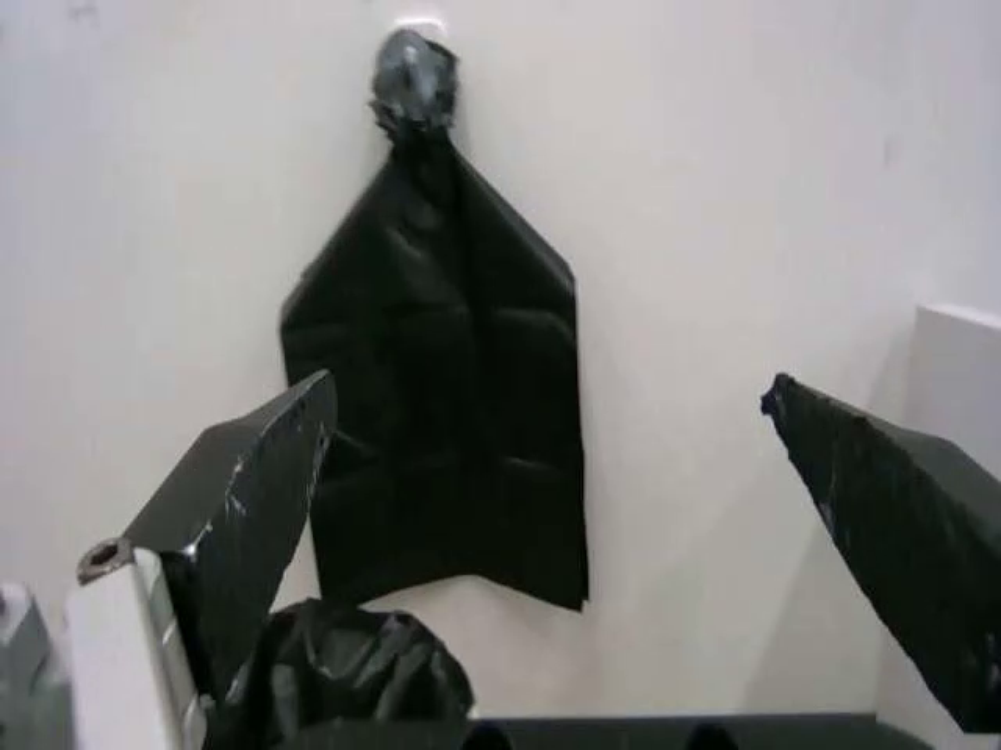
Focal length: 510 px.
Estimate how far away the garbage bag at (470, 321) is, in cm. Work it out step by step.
Physical span ~ 28.5 cm
Opposite edges: (281, 331), (575, 316)
Apparent span = sqrt((575 - 281)**2 + (331 - 316)**2) = 294 px
Distance from the camera = focal length * physical span / apparent span = 510 * 28.5 / 294 = 49.4 cm
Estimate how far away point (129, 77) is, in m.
0.509
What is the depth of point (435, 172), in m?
0.483
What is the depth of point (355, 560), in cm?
54.9
